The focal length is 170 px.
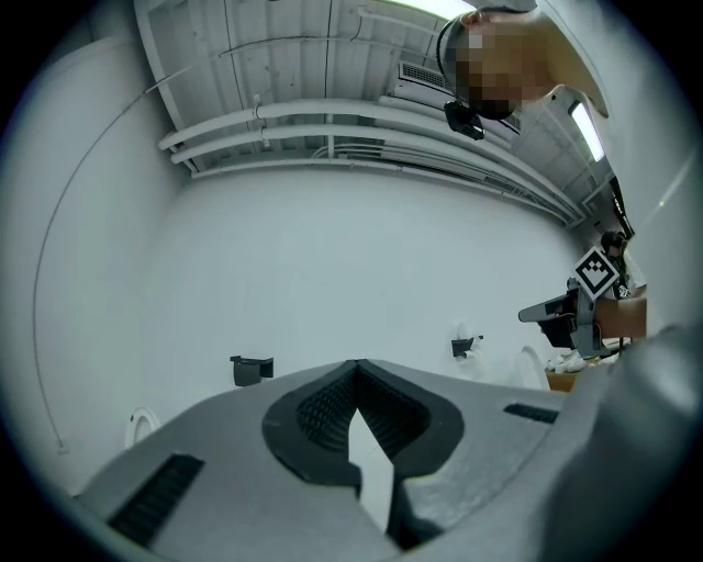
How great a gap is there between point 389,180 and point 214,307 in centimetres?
163.2

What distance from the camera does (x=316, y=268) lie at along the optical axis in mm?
937

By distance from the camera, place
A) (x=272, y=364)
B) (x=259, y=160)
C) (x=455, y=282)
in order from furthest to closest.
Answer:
(x=259, y=160) → (x=455, y=282) → (x=272, y=364)

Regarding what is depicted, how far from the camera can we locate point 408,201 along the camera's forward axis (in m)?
1.252

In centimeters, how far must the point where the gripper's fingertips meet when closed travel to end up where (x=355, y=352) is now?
74.7

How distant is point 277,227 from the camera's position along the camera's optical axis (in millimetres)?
1020

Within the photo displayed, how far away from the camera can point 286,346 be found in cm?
76.1

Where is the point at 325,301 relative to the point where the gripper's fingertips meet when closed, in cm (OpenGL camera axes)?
(-15.1, -6.7, -75.9)

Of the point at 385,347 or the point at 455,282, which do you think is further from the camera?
the point at 455,282

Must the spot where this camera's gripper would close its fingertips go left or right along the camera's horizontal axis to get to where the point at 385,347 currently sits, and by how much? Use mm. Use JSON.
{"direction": "right", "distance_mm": 160}

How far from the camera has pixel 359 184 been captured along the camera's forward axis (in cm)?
126.8

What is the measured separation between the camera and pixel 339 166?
1351 millimetres

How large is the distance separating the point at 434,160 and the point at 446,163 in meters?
0.142

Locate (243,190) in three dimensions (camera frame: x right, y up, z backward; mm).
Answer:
(-910, 740, -1139)

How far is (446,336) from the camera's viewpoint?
2.831 ft

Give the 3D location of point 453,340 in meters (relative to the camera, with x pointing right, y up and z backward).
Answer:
(0.586, -0.362, -0.846)

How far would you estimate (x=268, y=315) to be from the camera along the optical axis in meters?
0.807

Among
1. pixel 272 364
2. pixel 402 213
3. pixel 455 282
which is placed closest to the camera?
pixel 272 364

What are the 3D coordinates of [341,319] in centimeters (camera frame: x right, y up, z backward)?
(-5.9, -21.4, -84.1)

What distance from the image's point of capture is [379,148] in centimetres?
126.5

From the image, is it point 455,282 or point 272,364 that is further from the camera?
point 455,282

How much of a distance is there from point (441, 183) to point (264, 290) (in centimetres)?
183.3

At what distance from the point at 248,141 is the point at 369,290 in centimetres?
147.0

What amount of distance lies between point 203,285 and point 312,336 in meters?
0.752

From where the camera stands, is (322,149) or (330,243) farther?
(322,149)

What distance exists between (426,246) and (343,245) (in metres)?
0.582

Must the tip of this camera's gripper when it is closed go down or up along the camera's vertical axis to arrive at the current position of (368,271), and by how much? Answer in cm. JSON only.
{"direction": "up", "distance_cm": 9.6}
